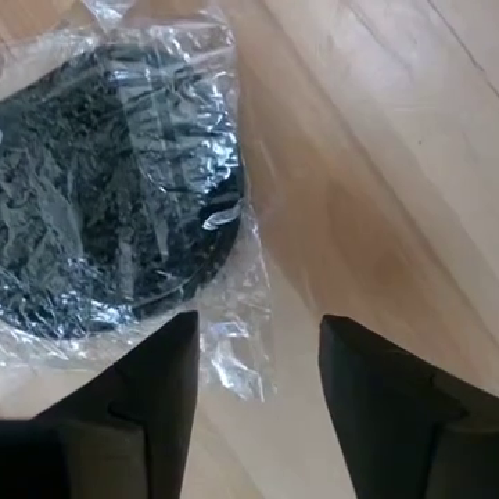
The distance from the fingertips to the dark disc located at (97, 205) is 56 mm.
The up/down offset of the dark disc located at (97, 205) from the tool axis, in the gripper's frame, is 24 mm up.
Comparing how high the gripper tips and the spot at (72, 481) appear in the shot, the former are higher.
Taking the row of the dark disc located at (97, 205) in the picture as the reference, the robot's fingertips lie below it.
